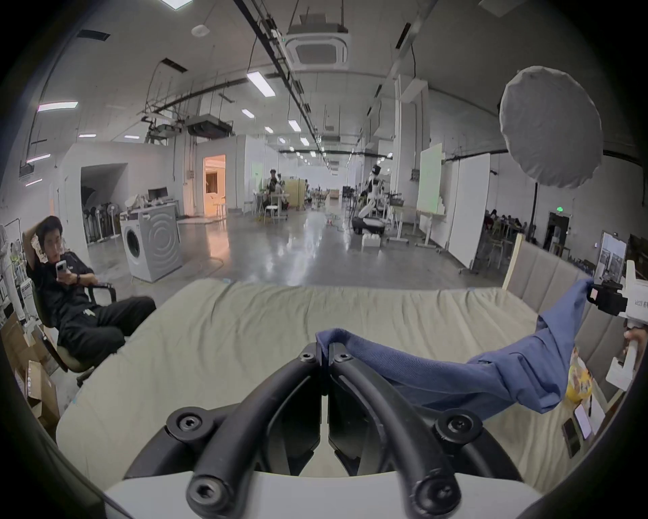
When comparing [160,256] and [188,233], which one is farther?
[188,233]

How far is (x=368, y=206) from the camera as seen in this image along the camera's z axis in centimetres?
388.8

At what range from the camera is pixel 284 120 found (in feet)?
20.27

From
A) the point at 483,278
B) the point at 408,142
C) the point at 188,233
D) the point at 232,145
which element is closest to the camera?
the point at 483,278

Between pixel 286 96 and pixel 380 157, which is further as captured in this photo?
pixel 380 157

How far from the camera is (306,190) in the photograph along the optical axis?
713.8 cm

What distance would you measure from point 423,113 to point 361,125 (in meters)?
2.81

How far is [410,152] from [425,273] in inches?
174.79

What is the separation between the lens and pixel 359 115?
6.30 meters

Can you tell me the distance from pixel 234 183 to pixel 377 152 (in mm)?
5528

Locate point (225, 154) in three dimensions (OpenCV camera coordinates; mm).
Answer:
(-3604, -3839, 5737)

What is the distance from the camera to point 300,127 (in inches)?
251.07

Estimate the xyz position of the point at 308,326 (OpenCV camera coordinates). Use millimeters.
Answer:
(-55, 235, 651)

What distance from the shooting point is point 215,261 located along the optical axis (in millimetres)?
2437

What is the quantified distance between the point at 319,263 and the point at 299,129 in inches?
251.33

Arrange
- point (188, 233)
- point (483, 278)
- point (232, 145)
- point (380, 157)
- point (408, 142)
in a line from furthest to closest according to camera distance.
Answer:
point (380, 157)
point (232, 145)
point (408, 142)
point (188, 233)
point (483, 278)

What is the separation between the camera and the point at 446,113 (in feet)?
15.68

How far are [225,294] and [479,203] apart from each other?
3.10 meters

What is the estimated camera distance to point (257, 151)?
20.670 ft

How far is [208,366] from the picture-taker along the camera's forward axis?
43.0 cm

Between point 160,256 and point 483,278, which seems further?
point 483,278

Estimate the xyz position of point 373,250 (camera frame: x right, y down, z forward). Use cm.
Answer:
(85.0, -16.6, 321.9)

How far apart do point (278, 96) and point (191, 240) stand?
18.015 ft
